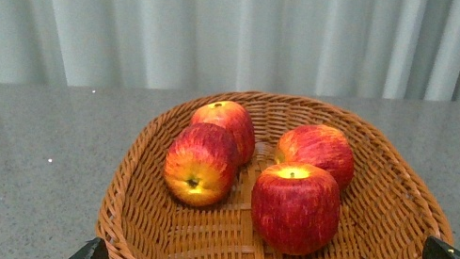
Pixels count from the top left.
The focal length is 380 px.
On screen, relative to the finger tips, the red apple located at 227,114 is higher.
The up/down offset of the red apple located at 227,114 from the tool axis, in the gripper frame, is 7.5 cm down.
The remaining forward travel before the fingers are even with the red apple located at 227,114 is 27.5 cm.
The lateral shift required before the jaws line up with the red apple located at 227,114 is 0.7 cm to the left.
